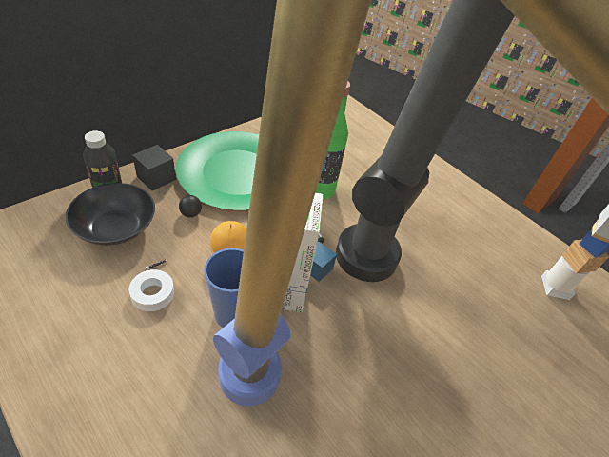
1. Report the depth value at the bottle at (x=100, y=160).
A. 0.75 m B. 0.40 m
A
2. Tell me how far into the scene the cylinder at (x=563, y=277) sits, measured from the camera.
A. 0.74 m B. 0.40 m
A
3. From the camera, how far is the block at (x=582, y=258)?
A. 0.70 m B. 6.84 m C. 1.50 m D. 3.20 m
A
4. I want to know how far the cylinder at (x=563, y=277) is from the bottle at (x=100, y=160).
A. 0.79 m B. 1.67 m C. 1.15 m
A
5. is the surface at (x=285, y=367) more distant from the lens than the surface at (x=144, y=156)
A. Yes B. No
B
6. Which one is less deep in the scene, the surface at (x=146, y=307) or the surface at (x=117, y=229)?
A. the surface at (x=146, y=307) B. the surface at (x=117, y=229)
A
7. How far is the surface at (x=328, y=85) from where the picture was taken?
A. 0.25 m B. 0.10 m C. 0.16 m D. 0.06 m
A
